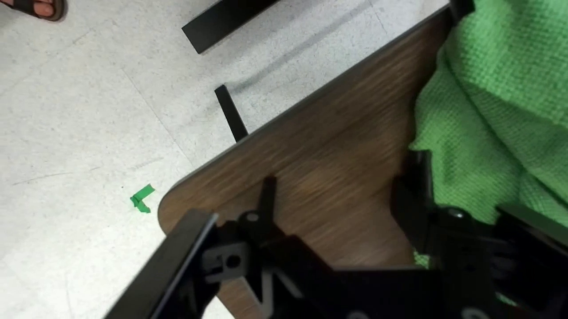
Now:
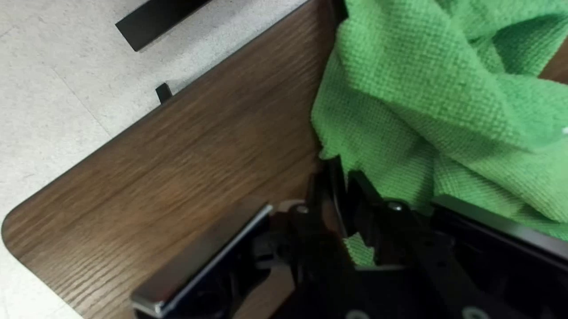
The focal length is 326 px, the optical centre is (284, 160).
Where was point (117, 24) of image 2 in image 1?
[183, 27]
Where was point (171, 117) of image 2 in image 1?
[320, 111]
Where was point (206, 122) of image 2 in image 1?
[351, 117]
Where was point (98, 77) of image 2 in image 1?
[162, 78]
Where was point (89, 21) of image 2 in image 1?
[158, 24]
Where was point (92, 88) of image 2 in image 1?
[156, 88]
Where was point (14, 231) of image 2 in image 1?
[171, 213]
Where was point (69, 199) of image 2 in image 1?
[219, 184]
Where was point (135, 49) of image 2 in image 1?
[198, 52]
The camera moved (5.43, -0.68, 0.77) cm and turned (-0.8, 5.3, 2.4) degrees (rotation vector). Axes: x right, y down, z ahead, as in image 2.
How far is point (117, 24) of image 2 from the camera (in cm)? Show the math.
Same point in image 1: (183, 27)
Lens distortion: small
With the camera's turn undone = (183, 27) rotated by (0.8, -5.3, -2.4) degrees = (142, 22)
Shift in x = 142 - 117 = 25 px
Pixels from centre = 142 - 284 = -142 px
Depth = (focal length * move right - pixels from centre * move ahead) / shift = (326 * 5.43 - (-142) * 0.77) / 25 = (1770.18 - (-109.34)) / 25 = 1879.52 / 25 = 75.2 cm
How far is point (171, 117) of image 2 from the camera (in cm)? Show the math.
Same point in image 1: (320, 111)
Lens distortion: small
With the camera's turn undone = (320, 111) rotated by (0.8, -5.3, -2.4) degrees = (288, 106)
Shift in x = 288 - 171 = 117 px
Pixels from centre = 288 - 284 = 4 px
Depth = (focal length * move right - pixels from centre * move ahead) / shift = (326 * 5.43 - 4 * 0.77) / 117 = (1770.18 - 3.08) / 117 = 1767.1 / 117 = 15.1 cm
